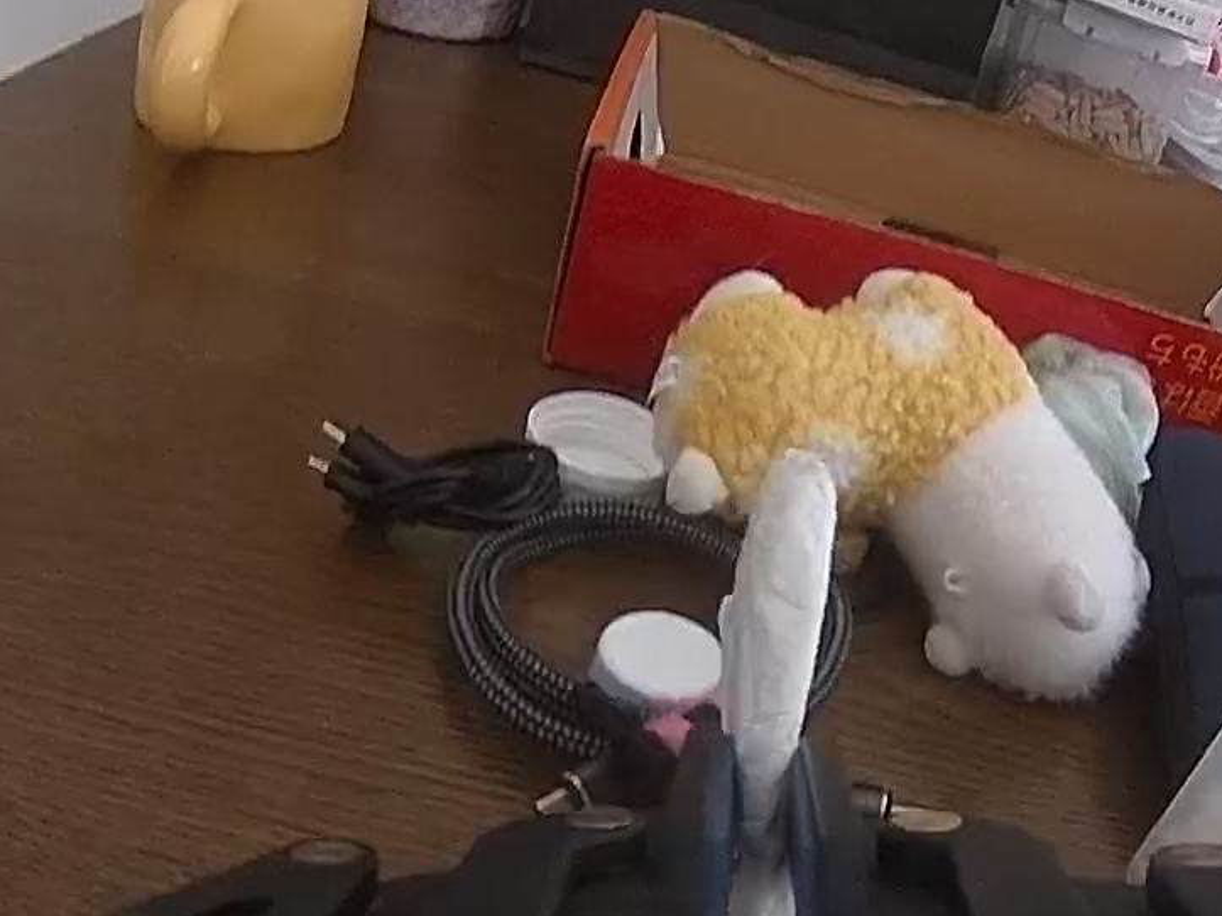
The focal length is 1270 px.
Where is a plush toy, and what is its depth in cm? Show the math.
Pixel: (935, 433)
Edge pixels: (686, 317), (1143, 597)
Size in pixels = sqrt((1143 - 686)^2 + (597 - 317)^2) = 536 px
Physical size ≈ 13.2 cm
Distance = focal length * physical size / size in pixels = 1270 * 13.2 / 536 = 31.3 cm
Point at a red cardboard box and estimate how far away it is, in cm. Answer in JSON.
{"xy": [729, 114], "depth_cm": 57.4}
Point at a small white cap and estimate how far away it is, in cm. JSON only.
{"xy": [597, 433], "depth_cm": 33.2}
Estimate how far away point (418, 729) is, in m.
0.25
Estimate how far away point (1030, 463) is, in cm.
30.9
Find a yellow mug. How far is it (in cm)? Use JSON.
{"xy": [259, 14], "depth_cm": 44.1}
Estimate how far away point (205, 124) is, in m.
0.43
